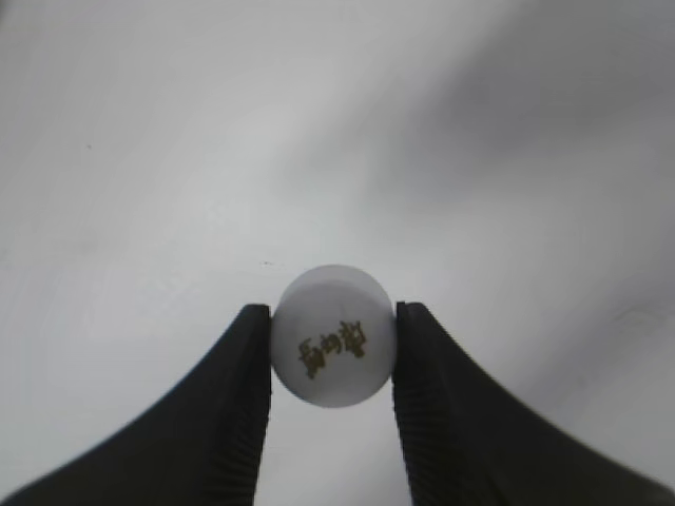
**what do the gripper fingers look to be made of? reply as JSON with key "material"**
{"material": "plastic or rubber"}

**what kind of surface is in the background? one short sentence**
It's a plain, pale grey-white surface with soft shadows and a few small dark specks.

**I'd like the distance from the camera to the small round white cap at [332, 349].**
10.0 cm.

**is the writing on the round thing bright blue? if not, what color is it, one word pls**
Brown

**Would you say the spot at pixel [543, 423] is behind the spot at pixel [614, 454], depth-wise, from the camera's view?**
Nope.

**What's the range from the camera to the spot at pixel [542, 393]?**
17.0 cm.

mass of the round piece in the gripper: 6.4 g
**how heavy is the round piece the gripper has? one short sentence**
The round piece has a mass of 6.4 g.

